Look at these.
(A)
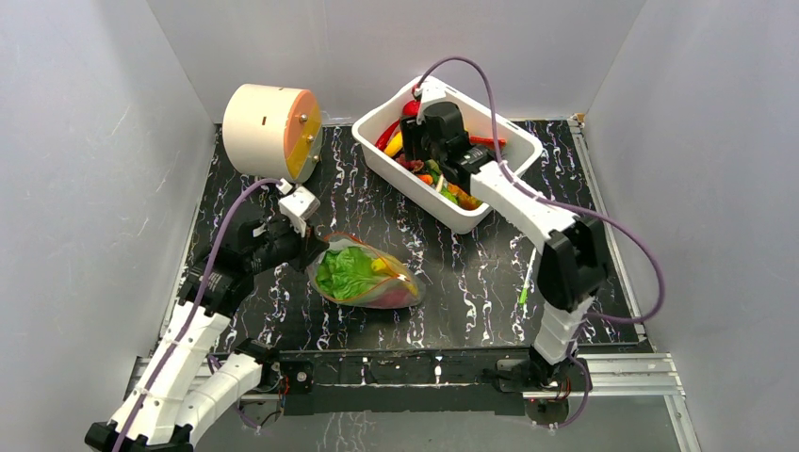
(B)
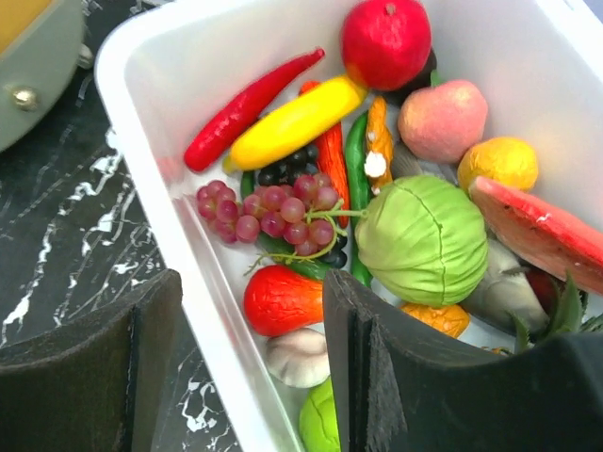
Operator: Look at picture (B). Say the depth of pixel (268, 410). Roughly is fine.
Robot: The camera is 235 millimetres from pixel (268, 410).
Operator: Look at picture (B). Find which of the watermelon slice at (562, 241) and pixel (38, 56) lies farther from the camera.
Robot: My answer is pixel (38, 56).
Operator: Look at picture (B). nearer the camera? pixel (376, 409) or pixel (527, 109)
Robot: I'd say pixel (376, 409).
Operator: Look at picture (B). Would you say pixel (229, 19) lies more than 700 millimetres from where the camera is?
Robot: no
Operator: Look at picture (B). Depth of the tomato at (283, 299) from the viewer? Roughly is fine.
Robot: Looks like 313 millimetres.
